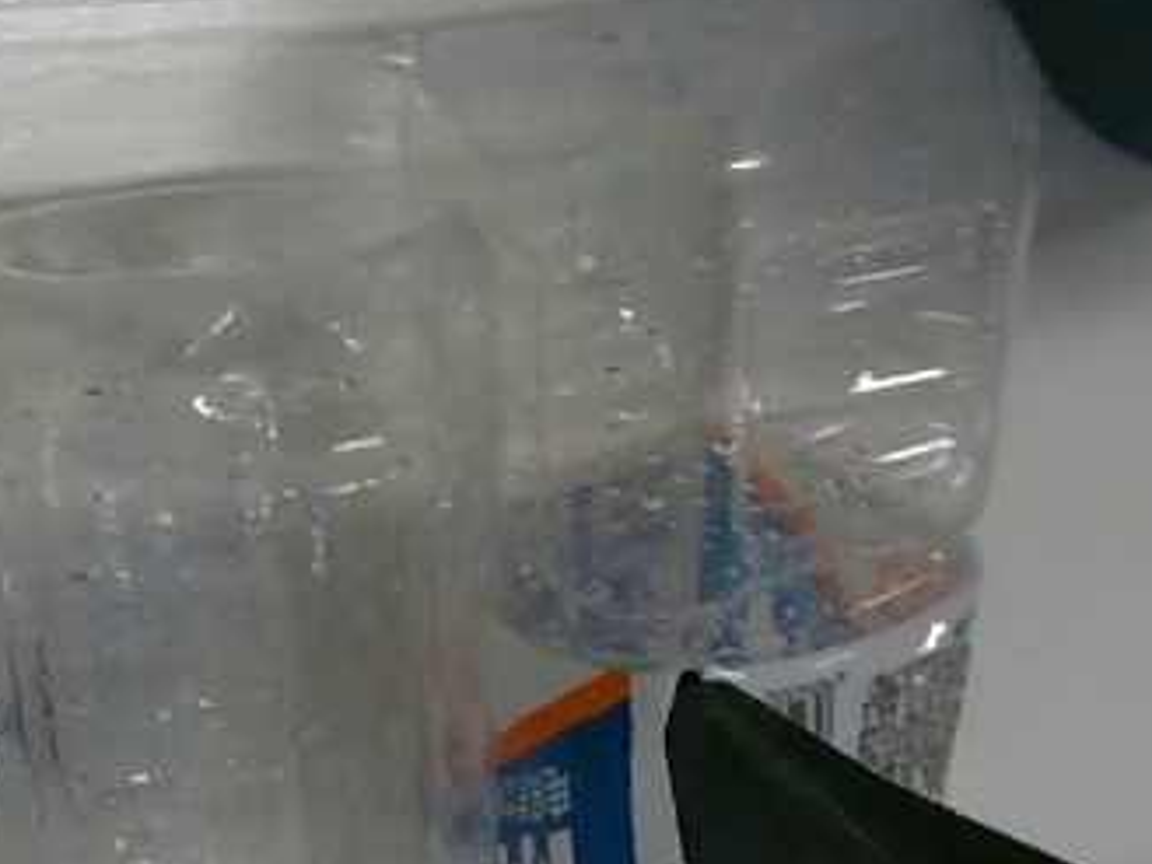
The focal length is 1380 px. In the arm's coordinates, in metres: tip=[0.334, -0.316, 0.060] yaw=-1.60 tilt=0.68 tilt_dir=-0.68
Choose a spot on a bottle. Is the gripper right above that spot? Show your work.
Bottle: at (208, 404)
Spot straight below the gripper: (202, 590)
Error right in the image ≈ 0.002 m
Error up in the image ≈ 0.024 m
Image right, in the arm's axes = (cos(yaw), sin(yaw)) = (cos(-1.60), sin(-1.60)) = (-0.029, -1.000)
Image up, in the arm's axes = (-sin(yaw), cos(yaw)) = (1.000, -0.029)
Move = error right * image right + error up * image up = 0.002 * (-0.029, -1.000) + 0.024 * (1.000, -0.029) = (0.024, -0.003) m
Goal = tip + move = (0.334, -0.316) + (0.024, -0.003) = (0.358, -0.319) m
Distance to move = sqrt(0.024^2 + (-0.003)^2) = 0.024 m
Lined up (within 0.02 m)? 0.024 >= 0.02, so no
